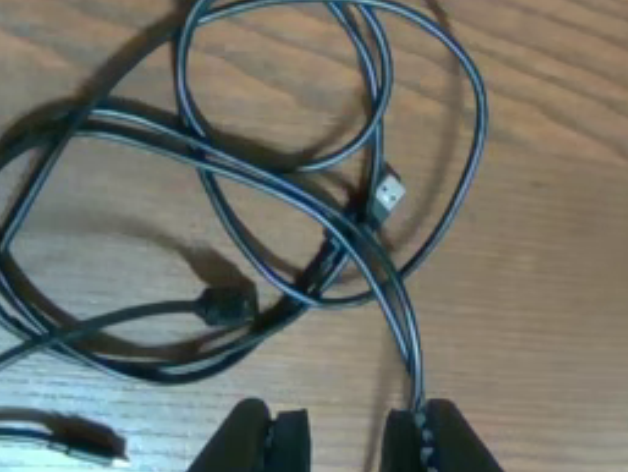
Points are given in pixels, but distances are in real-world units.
The segment joining the spot at pixel column 72, row 33 and the spot at pixel column 118, row 448 has a length of 16.3cm.
The distance between the lens and the spot at pixel column 86, row 191 is 30.3cm.
The vector from the spot at pixel column 42, row 138 to the spot at pixel column 86, row 191 has a length of 2.6cm.
The spot at pixel column 118, row 448 has a depth from the camera of 32.7cm.
Relative to the camera, the spot at pixel column 355, row 155 is deeper than the spot at pixel column 72, row 33 by 5.1cm.
In terms of distance to the camera, between the spot at pixel column 42, row 138 and the spot at pixel column 541, row 314 the larger belongs to the spot at pixel column 541, row 314.
From the lens, the spot at pixel column 592, row 397 is about 41.5cm away.
